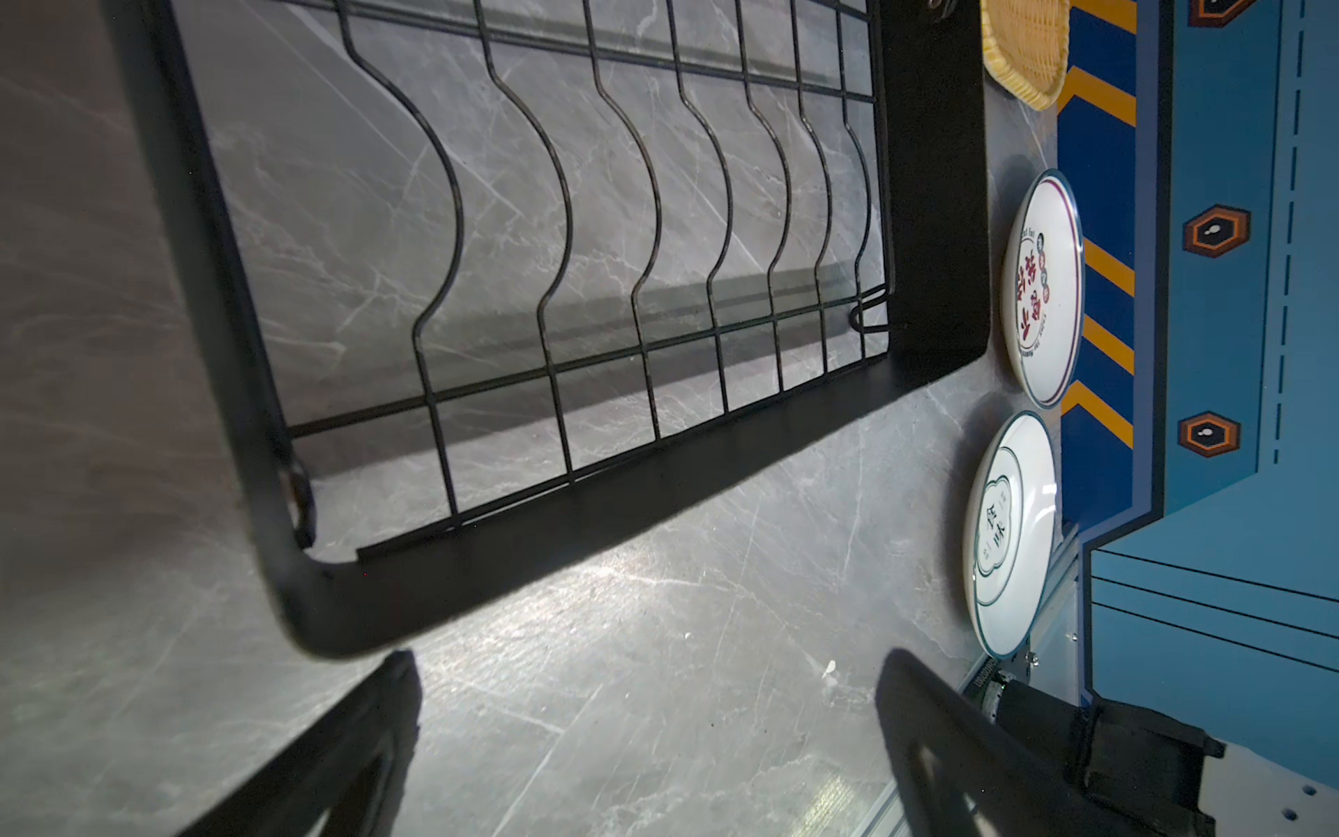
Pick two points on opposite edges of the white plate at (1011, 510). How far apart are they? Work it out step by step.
Physical size ≈ 20.2 cm
Edges: (996, 656), (1020, 413)
Size in pixels = √((1020 − 996)² + (656 − 413)²) = 244 px
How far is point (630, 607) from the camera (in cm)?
19.8
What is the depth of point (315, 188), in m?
0.128
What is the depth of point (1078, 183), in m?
0.533
